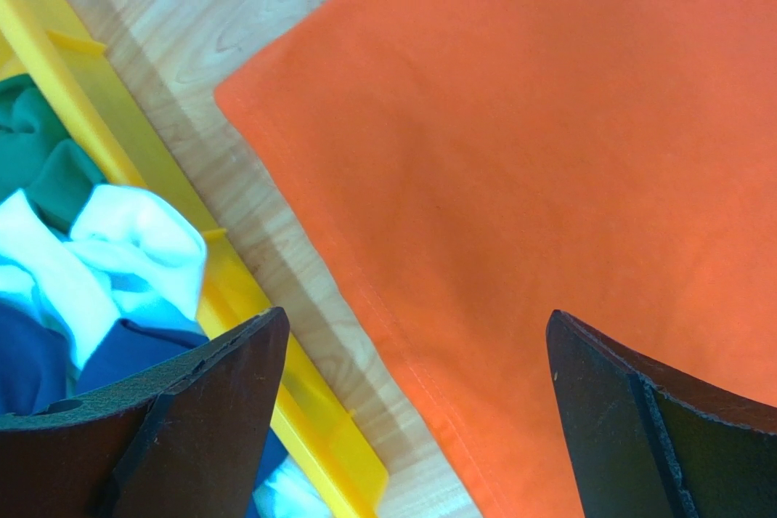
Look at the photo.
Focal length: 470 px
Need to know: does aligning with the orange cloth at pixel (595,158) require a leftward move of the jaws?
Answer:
no
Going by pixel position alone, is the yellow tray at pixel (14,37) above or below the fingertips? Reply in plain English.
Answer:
The yellow tray at pixel (14,37) appears above the fingertips in the photo.
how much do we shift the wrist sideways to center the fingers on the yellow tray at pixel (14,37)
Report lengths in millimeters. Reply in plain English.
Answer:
For the fingers to line up with the yellow tray at pixel (14,37), the hand should shift 185 millimeters to the left.
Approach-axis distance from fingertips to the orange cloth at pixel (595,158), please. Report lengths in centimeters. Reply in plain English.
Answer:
The approach-axis offset between the TCP and the orange cloth at pixel (595,158) is 10.0 centimeters.
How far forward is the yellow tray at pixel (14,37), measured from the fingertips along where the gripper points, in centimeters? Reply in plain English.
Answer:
Moving straight along its axis, the tool tip reaches the level of the yellow tray at pixel (14,37) after 13.4 centimeters.
